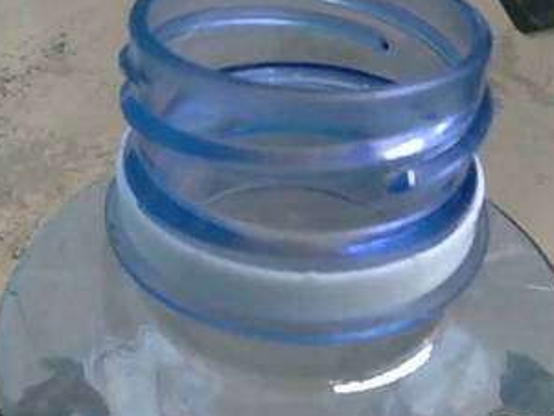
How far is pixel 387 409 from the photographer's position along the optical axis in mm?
78

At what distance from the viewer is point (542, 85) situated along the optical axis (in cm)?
43.9

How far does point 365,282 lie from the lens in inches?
3.21

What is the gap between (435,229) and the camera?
8.5cm

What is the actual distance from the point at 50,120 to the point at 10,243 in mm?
100

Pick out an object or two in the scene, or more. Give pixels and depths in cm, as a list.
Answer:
- blue bottle (304, 310): 8.1 cm

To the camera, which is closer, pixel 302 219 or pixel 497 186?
pixel 302 219

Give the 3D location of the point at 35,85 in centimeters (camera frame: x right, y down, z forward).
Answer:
(-13.8, -7.1, 41.0)

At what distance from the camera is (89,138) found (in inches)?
14.49

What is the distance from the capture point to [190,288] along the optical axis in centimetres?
8.4

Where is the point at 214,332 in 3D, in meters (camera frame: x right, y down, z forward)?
(-0.007, 0.014, 0.083)

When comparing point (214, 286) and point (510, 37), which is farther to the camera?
point (510, 37)

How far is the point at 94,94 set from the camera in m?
0.405

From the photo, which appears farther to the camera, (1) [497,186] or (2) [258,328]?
(1) [497,186]

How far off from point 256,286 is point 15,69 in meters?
0.387

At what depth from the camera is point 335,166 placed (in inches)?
3.15

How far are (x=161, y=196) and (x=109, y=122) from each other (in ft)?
1.019

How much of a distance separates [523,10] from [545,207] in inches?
8.48
